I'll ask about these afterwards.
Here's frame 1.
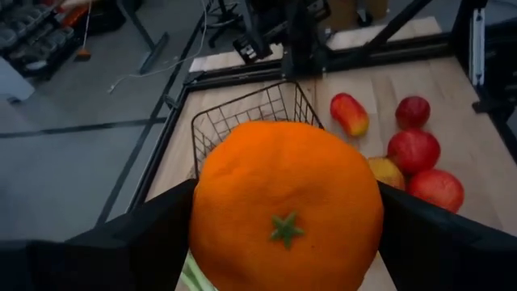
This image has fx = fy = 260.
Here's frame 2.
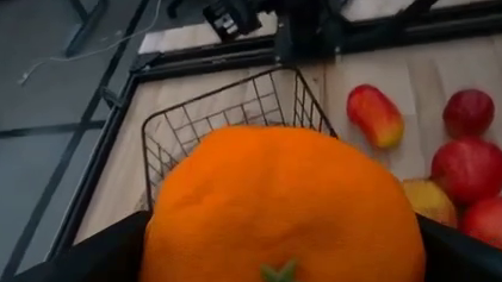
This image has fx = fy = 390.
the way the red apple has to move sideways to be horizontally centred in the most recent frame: left.
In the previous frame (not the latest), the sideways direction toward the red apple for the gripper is right.
